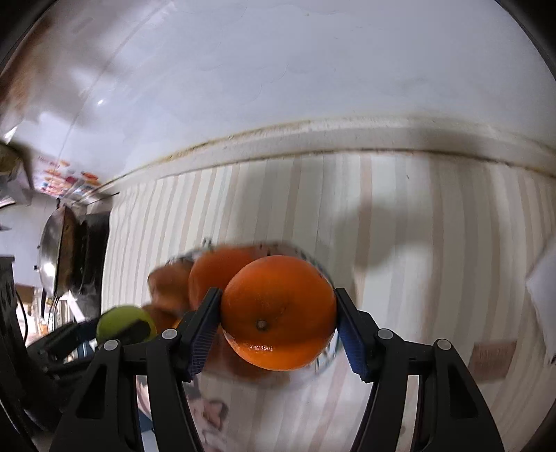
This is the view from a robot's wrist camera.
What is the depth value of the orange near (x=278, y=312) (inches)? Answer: 3.2 in from the camera.
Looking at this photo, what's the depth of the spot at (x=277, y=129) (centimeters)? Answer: 22.8 cm, roughly.
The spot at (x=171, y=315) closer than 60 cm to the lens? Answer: Yes
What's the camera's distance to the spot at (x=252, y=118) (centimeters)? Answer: Approximately 21.9 cm.
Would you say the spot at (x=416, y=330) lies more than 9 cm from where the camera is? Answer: Yes
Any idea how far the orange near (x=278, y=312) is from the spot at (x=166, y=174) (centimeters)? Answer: approx 38.5 cm
